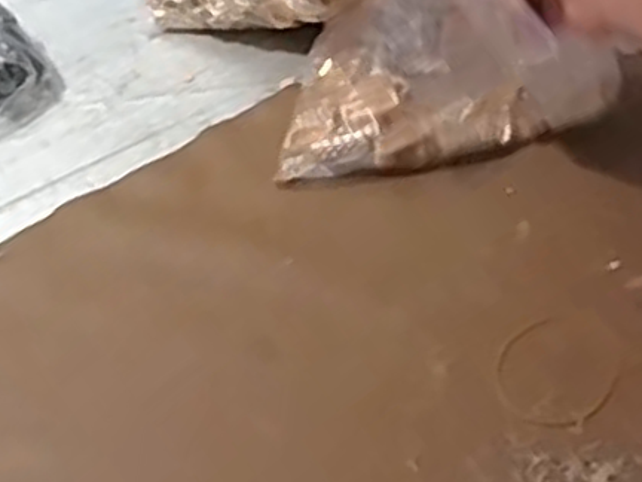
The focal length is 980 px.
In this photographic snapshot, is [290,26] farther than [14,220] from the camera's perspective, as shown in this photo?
Yes

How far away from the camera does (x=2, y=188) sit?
62.5 cm

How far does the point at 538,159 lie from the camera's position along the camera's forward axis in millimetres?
614

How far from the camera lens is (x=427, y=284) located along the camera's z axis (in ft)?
1.837

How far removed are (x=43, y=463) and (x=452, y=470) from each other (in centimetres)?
20.8

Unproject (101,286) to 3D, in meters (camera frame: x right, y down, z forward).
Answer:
(-0.127, 0.026, 0.574)

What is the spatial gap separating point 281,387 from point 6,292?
17.5 centimetres

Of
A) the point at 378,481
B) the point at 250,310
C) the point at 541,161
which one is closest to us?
the point at 378,481

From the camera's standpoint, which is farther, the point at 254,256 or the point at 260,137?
the point at 260,137

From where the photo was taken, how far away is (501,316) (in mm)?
547

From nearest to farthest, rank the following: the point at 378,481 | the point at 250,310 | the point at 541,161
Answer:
the point at 378,481, the point at 250,310, the point at 541,161

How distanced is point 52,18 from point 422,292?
1.197 feet

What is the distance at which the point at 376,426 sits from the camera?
0.511 meters

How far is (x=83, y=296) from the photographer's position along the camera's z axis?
57.0 centimetres

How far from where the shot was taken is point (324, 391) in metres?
0.523

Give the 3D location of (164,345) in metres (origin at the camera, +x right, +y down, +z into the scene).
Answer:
(-0.086, 0.057, 0.546)

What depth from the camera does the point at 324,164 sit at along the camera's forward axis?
606 mm

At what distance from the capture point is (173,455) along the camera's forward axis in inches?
20.03

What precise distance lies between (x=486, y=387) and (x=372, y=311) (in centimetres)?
7.5

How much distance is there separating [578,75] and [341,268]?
0.184 metres

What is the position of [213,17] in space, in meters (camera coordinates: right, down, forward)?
(-0.075, -0.156, 0.676)
